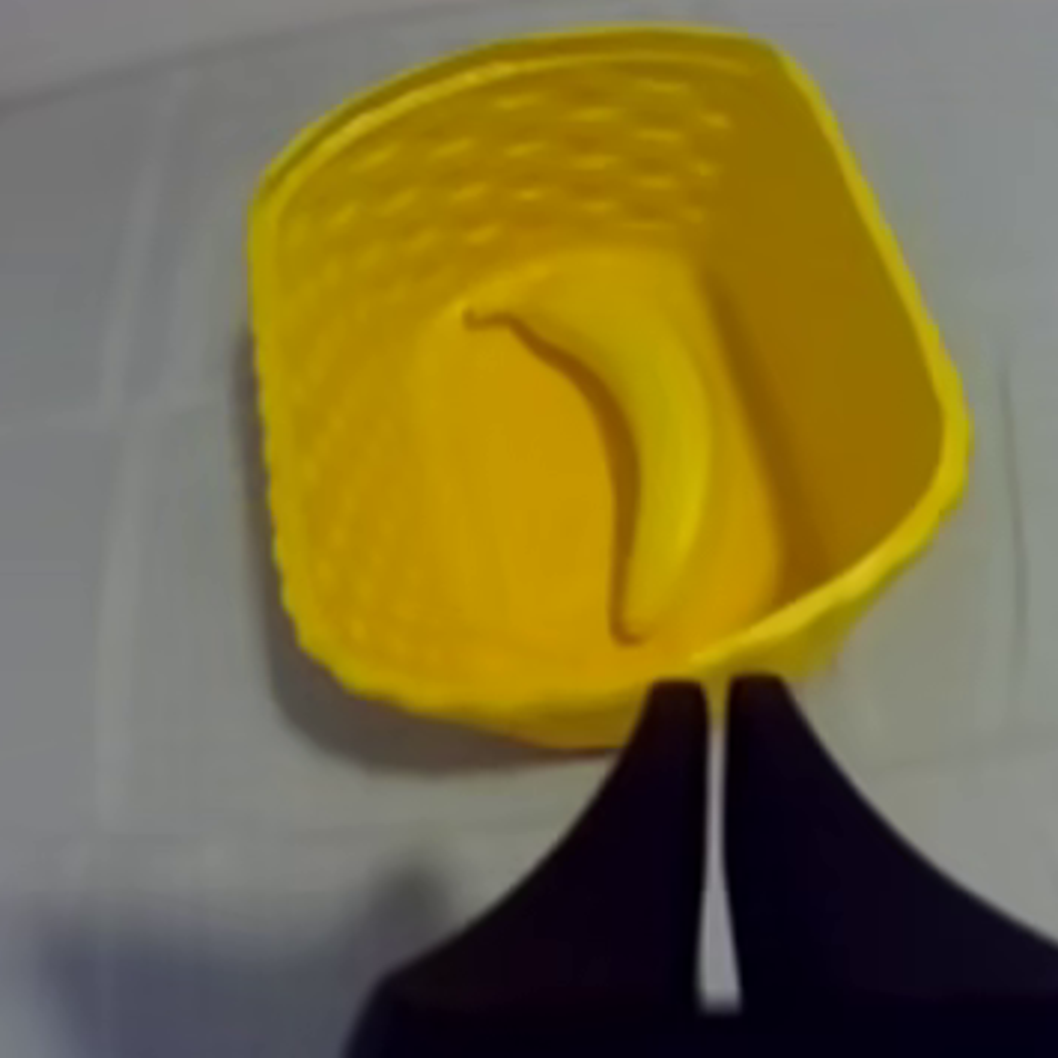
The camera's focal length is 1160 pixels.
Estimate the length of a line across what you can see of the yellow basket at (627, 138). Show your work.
Real size ≈ 19.4 cm
Edge pixels: (268, 496), (901, 265)
Size in the image = √((901 − 268)² + (496 − 265)²) = 674 px
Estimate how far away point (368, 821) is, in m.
0.376
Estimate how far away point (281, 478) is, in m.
0.310
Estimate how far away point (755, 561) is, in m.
0.410
